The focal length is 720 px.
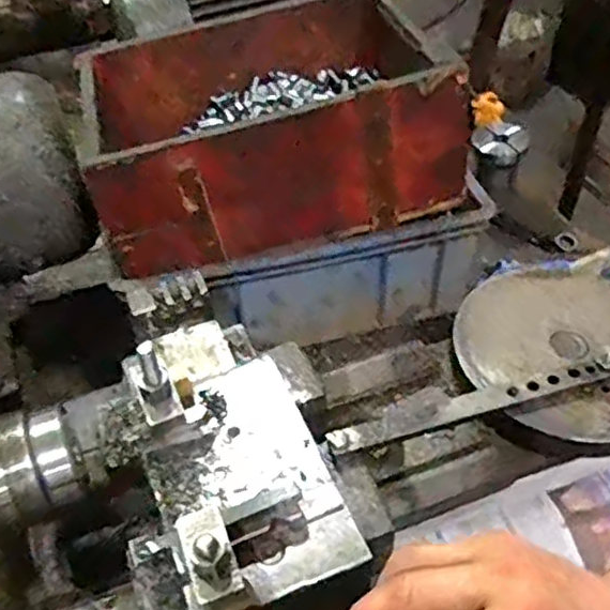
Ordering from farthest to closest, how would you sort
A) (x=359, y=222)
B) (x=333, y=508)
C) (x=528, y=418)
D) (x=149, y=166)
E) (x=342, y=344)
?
(x=342, y=344) > (x=359, y=222) > (x=149, y=166) > (x=528, y=418) > (x=333, y=508)

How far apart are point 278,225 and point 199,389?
0.238 m

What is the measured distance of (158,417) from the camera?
46.8 centimetres

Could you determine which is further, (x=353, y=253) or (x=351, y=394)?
(x=353, y=253)

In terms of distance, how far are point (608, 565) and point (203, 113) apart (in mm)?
620

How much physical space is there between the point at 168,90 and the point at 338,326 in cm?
32.6

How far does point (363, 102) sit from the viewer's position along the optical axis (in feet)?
2.100

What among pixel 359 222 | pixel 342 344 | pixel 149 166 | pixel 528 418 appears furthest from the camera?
pixel 342 344

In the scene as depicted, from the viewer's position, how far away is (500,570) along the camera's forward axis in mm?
272

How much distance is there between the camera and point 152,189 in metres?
0.644

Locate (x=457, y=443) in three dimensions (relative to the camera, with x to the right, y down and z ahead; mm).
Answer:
(127, 115, 599)

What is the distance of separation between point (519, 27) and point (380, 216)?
2225 millimetres

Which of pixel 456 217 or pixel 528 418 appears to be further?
pixel 456 217

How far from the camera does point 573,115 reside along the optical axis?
2.370 metres

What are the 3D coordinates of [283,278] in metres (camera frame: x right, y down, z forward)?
(-0.023, -0.027, 0.747)

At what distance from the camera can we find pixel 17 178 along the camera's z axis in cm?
63.7

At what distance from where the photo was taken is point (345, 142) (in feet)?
2.185

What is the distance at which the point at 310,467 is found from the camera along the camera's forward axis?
1.570 feet

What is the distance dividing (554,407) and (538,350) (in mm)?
56

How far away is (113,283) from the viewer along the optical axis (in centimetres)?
69.1

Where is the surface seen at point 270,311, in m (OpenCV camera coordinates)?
(-0.038, 0.008, 0.779)

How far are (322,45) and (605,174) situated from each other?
5.365ft

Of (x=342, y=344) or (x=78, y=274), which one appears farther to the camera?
(x=342, y=344)
